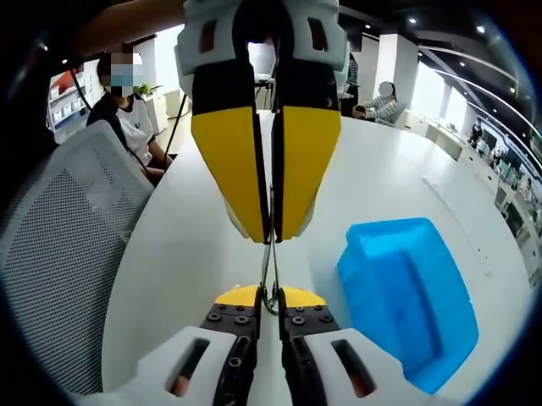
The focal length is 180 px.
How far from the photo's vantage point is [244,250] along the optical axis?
179 mm

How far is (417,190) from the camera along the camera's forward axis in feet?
0.918

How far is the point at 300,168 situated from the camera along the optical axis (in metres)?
0.057

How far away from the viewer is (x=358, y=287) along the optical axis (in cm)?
11.8

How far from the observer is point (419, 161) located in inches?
15.56

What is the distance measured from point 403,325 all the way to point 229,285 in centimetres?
17.7

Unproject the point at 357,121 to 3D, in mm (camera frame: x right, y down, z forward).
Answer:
(354, -353, 620)

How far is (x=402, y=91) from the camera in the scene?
2.538 m

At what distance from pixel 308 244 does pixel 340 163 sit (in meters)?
0.207

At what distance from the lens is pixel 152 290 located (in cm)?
13.4

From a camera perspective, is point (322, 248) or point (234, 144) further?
point (322, 248)

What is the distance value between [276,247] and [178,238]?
0.113m

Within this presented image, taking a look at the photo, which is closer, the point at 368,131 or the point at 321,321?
the point at 321,321

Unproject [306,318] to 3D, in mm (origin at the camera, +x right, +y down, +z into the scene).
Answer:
(16, 51, 70)

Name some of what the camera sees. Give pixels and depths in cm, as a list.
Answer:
- white T-shirt [131,123]: 54.1 cm

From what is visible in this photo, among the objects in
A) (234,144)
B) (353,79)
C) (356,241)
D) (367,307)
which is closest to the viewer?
(234,144)

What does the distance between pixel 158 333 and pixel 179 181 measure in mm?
229

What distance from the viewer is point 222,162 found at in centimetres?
5.4
